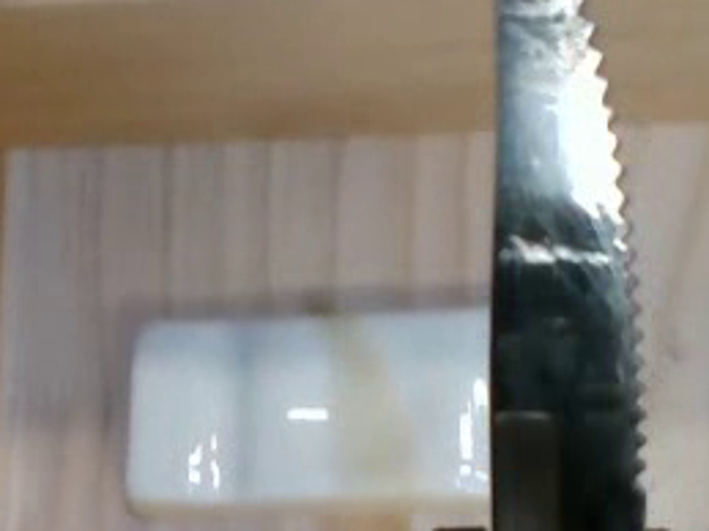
I'm trying to figure out if the knife at (565,258) or point (231,494) is closer to the camera. Which?
the knife at (565,258)

how far away is point (483,190) from the camera in this shot
(in millimeters)
approximately 382 millimetres

I need to know if point (584,313) is closer than 74 millimetres to the camera. (yes/no)
no

What is the depth value of point (94,414), in millimeters?
approximately 380 millimetres

What distance is point (428,182) from the camera at, in millimeters?
approximately 384 millimetres

depth of point (548,529)
(in millimeters)
approximately 171 millimetres

Camera distance of point (239,463), in millimeters?
approximately 351 millimetres

